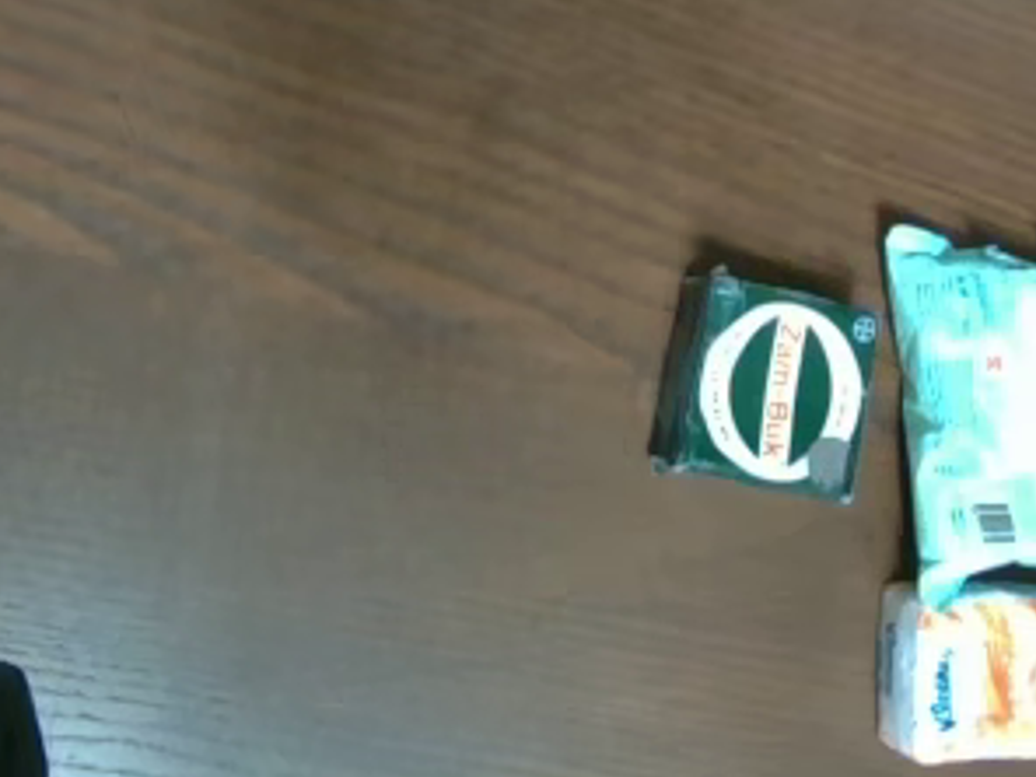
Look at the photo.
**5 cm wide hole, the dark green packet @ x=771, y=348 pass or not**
no

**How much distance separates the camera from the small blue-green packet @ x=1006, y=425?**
approx. 37.4 cm

